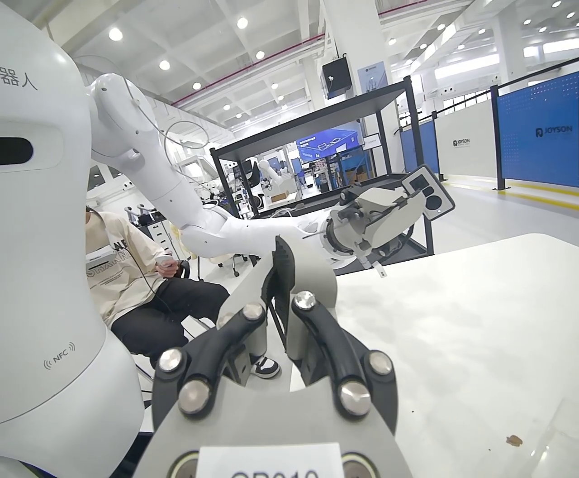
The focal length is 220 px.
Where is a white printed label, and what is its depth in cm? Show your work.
Location: (320, 460)
Edges: (198, 460), (341, 460)
Size in the image = 341 − 198 = 143 px
Real size ≈ 3.0 cm
Depth = focal length × real size / size in the image = 220 × 3.0 / 143 = 4.6 cm
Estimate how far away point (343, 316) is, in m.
0.412
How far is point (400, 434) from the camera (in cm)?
22.3
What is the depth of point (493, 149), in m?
1.680
